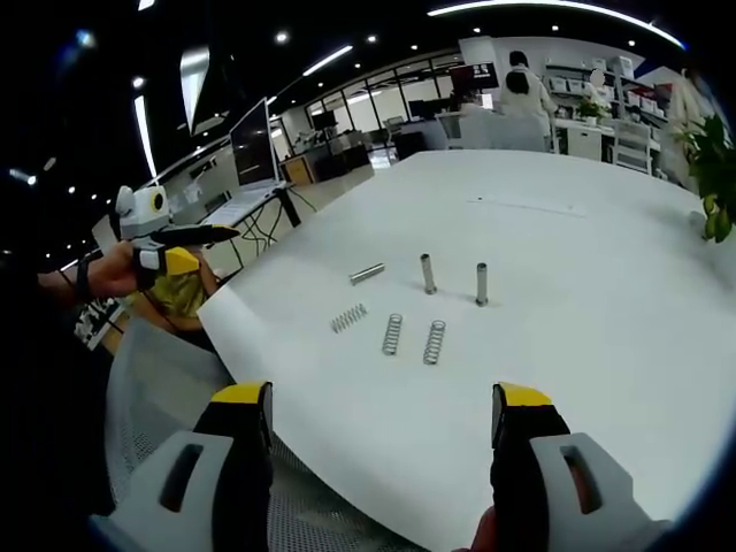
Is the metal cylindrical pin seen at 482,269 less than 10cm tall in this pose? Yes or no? yes
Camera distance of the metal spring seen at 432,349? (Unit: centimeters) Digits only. 25.9
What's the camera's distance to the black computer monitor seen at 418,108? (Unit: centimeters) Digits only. 438.6
